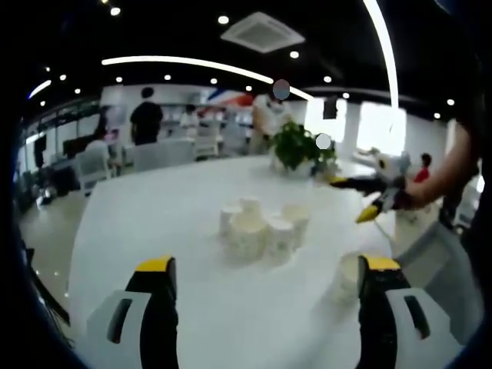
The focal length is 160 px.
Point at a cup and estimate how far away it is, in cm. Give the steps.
Position in the image: (296, 214)
Endpoints: (292, 204), (304, 237)
Size in pixels = √((304 - 292)² + (237 - 204)²) = 35 px
Real size ≈ 8.5 cm
Distance from the camera = focal length · real size / size in pixels = 160 · 8.5 / 35 = 38.9 cm
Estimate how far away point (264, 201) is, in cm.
59.1
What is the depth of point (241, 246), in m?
0.306
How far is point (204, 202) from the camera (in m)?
0.542
